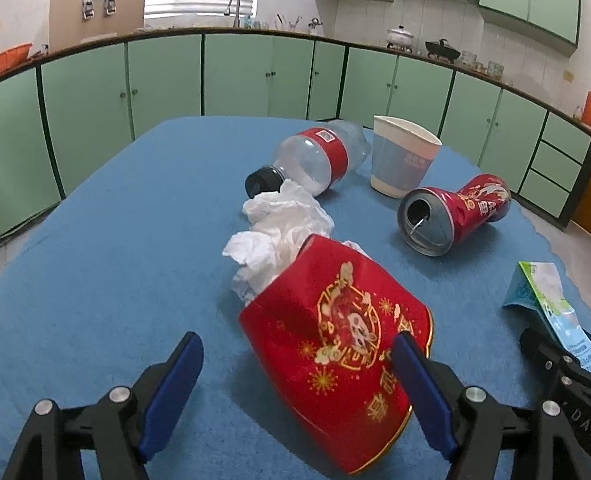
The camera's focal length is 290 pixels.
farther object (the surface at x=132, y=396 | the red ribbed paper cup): Red ribbed paper cup not visible.
estimated depth of the red can: 18.1 centimetres.
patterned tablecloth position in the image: Not in this picture.
can see the empty plastic bottle: Yes.
